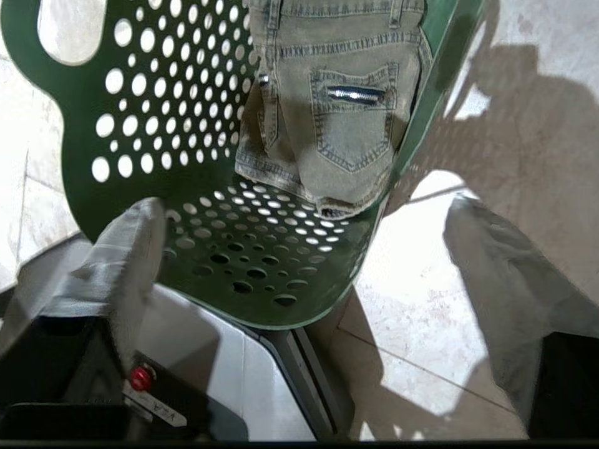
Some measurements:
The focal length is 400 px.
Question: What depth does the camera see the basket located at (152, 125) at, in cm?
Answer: 40.0

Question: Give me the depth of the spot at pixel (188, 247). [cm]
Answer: 36.7

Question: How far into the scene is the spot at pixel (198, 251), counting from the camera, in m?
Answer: 0.368

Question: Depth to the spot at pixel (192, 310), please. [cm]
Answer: 39.3

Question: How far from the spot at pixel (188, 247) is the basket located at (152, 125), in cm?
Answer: 13.6

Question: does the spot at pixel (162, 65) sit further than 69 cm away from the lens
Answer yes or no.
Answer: no

